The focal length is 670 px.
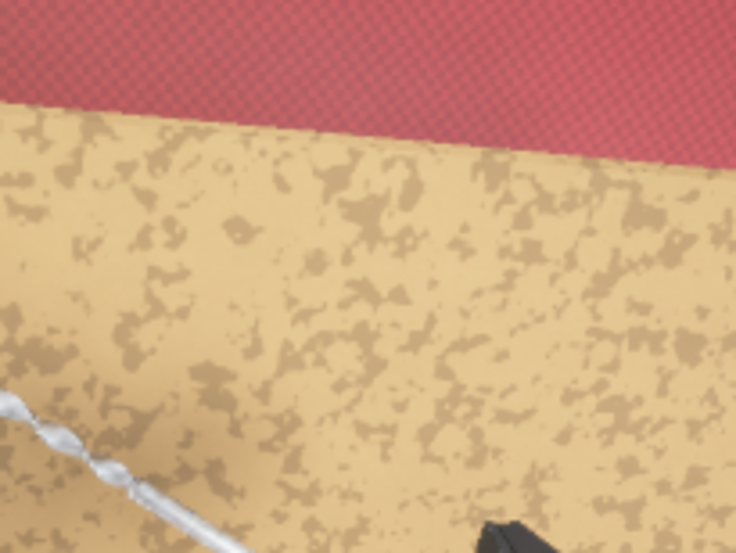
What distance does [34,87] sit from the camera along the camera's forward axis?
2.729ft

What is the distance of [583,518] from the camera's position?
164mm

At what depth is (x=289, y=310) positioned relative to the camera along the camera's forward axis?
134 mm

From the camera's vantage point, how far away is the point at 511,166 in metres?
0.144

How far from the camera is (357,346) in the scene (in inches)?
5.50

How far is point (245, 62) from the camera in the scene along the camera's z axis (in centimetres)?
92.2

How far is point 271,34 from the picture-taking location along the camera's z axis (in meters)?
0.928

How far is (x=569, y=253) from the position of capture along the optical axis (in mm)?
151

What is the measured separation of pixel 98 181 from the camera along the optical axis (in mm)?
118
